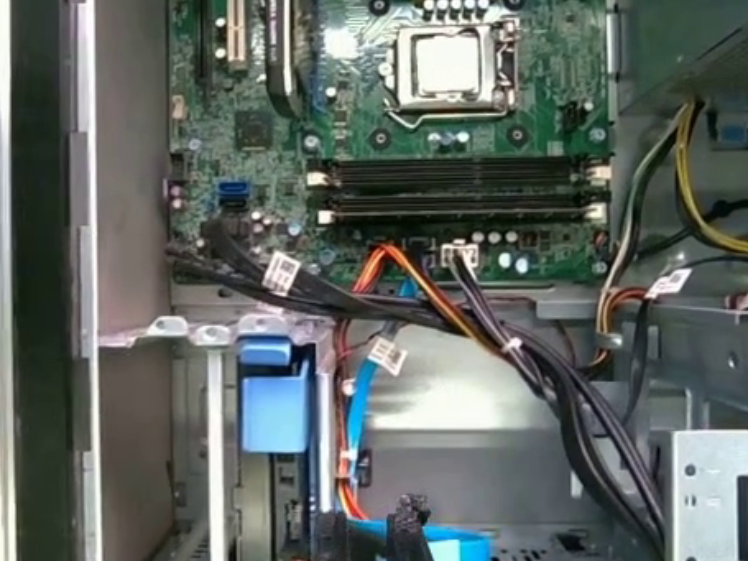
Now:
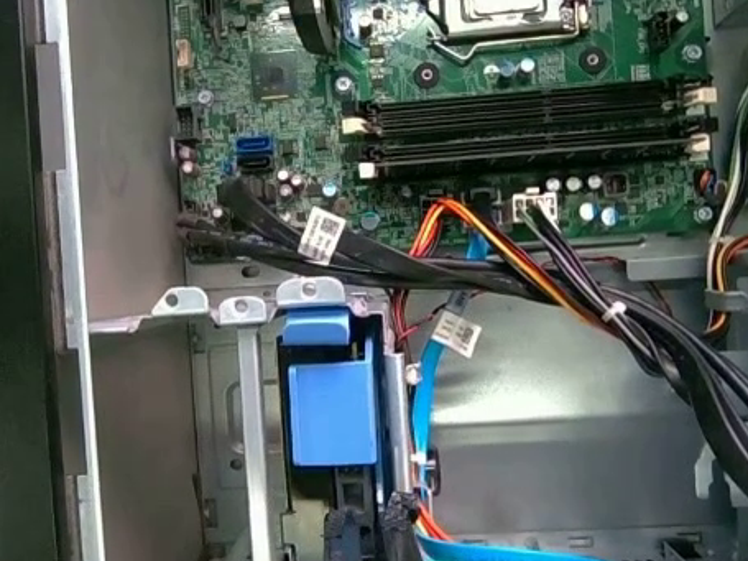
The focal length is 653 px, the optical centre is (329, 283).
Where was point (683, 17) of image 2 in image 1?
[589, 106]
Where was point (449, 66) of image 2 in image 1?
[399, 132]
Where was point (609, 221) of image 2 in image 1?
[522, 268]
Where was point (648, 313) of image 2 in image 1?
[539, 348]
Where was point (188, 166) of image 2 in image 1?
[177, 203]
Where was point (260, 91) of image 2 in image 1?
[241, 142]
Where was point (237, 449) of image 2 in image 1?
[204, 442]
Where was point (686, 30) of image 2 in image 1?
[593, 116]
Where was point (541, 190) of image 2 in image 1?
[467, 241]
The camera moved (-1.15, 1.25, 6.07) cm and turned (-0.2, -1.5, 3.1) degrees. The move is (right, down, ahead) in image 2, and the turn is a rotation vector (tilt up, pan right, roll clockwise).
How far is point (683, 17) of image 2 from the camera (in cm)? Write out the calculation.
Match in image 1: (589, 106)
Lens distortion: small
Corrected for the turn = (589, 106) rotated by (0.2, 1.5, -3.1) degrees = (599, 87)
Parallax in x = 599 - 683 = -84 px
Pixels from centre = 599 - 329 = 270 px
Depth = (focal length * move right - pixels from centre * move ahead) / parallax = (653 * (-1.15) - 270 * 6.07) / (-84) = (-750.95 - 1638.9) / (-84) = -2389.85 / (-84) = 28.5 cm
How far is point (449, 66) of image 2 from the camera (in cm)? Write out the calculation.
Match in image 1: (399, 132)
Lens distortion: small
Corrected for the turn = (399, 132) rotated by (0.2, 1.5, -3.1) degrees = (408, 125)
Parallax in y = 125 - 66 = 59 px
Pixels from centre = 125 - 283 = -158 px
Depth = (focal length * move down - pixels from centre * move ahead) / parallax = (653 * 1.25 - (-158) * 6.07) / 59 = (816.25 - (-959.06)) / 59 = 1775.31 / 59 = 30.1 cm
